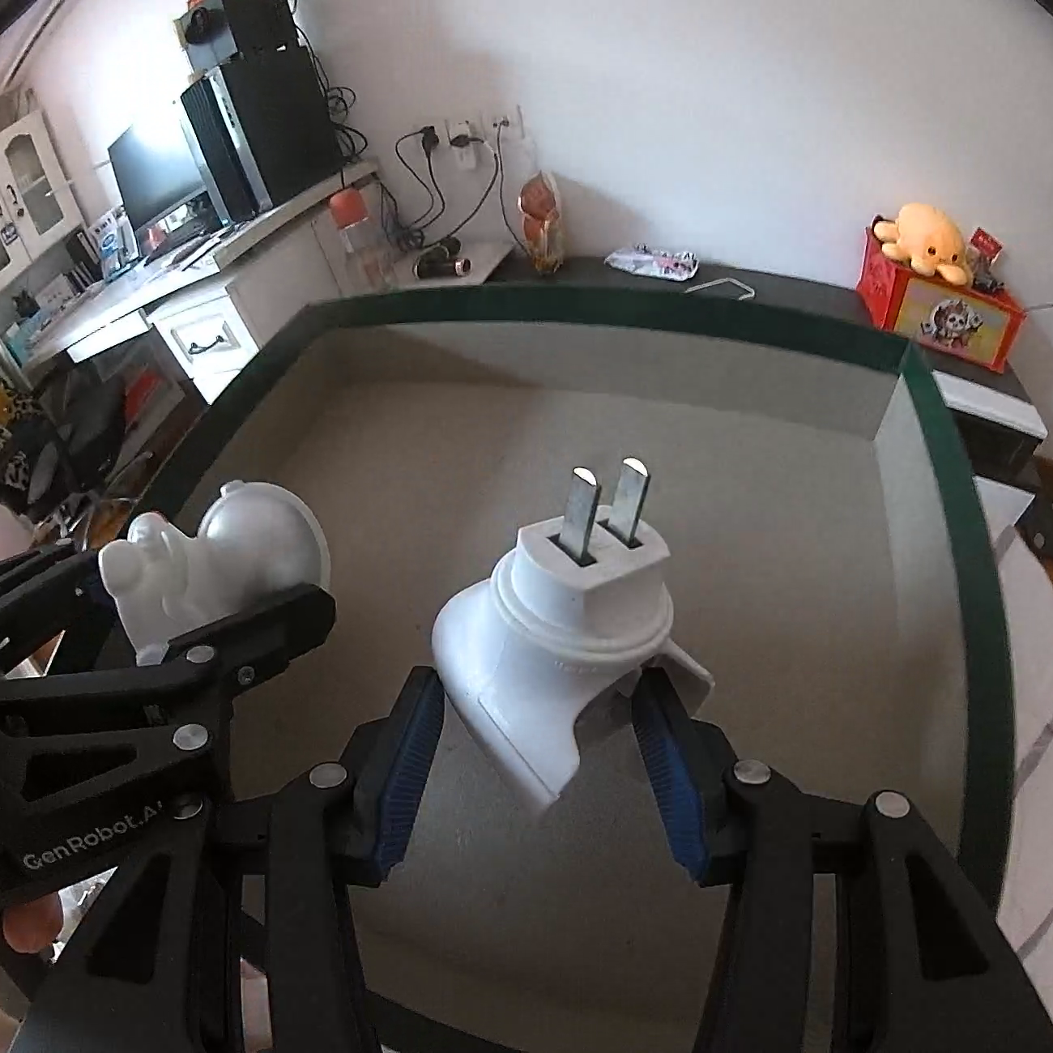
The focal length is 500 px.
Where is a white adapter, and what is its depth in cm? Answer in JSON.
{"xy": [564, 620], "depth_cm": 8.4}
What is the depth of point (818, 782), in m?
0.110
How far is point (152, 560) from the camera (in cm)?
9.1
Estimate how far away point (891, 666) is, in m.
0.123
